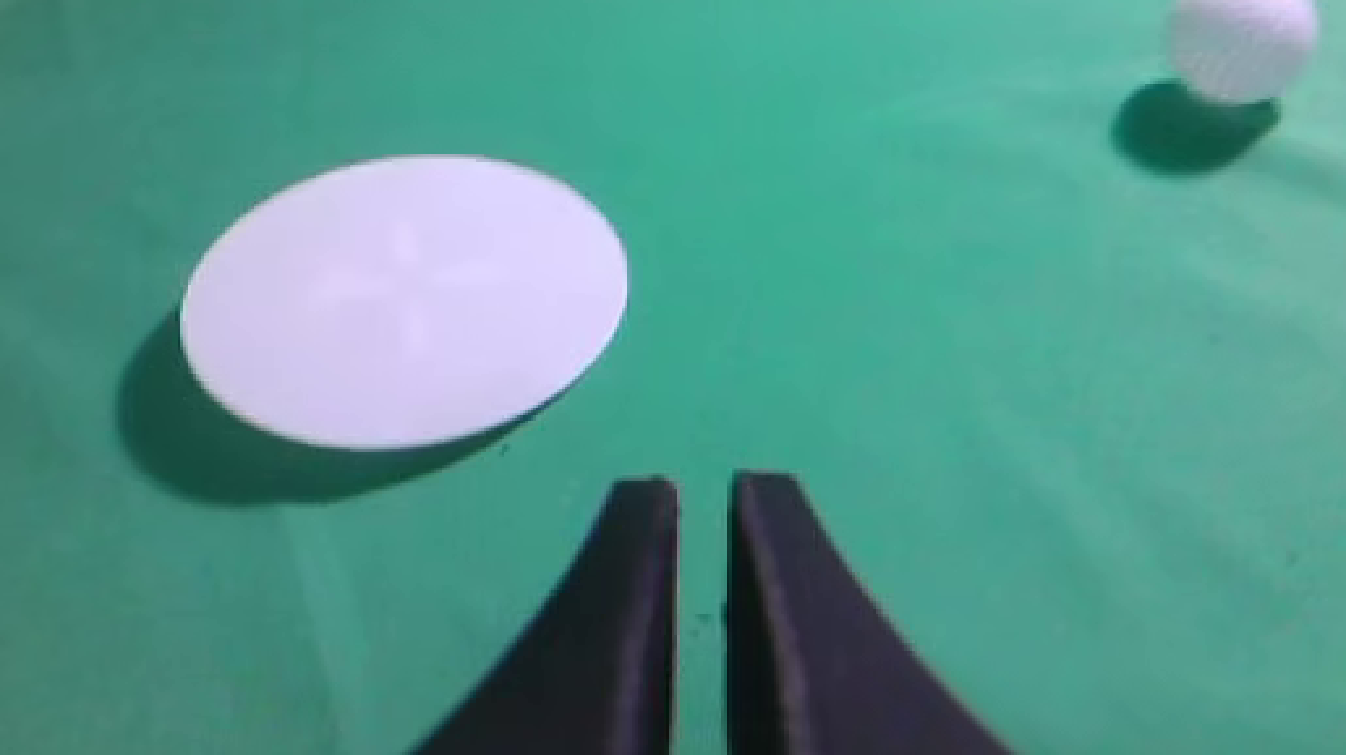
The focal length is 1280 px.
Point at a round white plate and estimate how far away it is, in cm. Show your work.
Location: (403, 304)
Endpoints: (184, 303), (625, 303)
Span in pixels = 625 - 184 = 441 px
True span ≈ 11.9 cm
Depth = focal length · true span / span in pixels = 1280 · 11.9 / 441 = 34.5 cm
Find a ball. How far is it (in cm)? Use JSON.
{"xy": [1245, 24], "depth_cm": 35.5}
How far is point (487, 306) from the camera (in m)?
0.343
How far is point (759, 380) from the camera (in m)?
0.317
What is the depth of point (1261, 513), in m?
0.268
